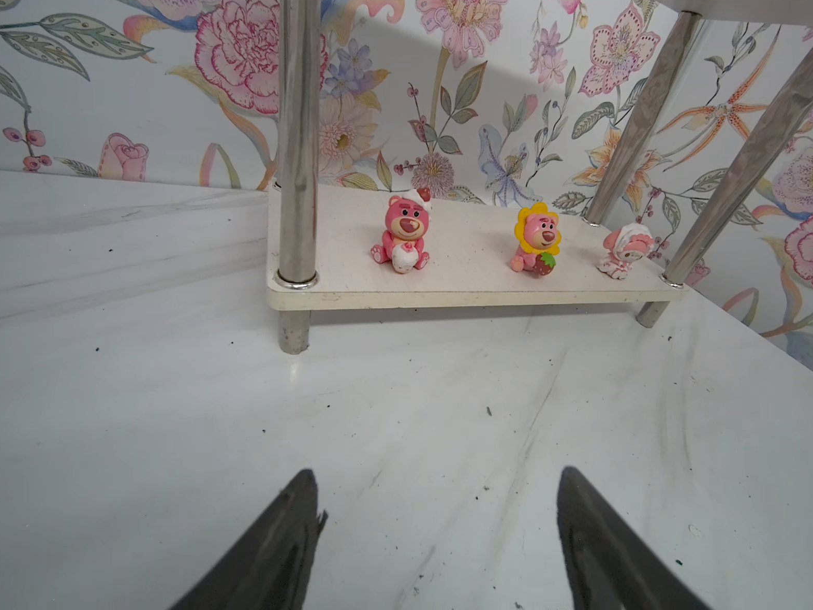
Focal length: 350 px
Prompt: My fingers vs the red-pink bear at (408, 216): how far apart, left to right? I need it in inches.
Response: 0.9 in left or so.

Prompt: The pink pig at (628, 244) - right of the hand or not? True or false?
Response: true

Prompt: What's the approach-axis offset to the red-pink bear at (408, 216) from the fingertips? I need it in inches.
Response: Something like 8.7 in.

Prompt: What's the remaining forward stroke to the pink pig at (628, 244)? I need it in inches.
Response: Approximately 12.0 in.

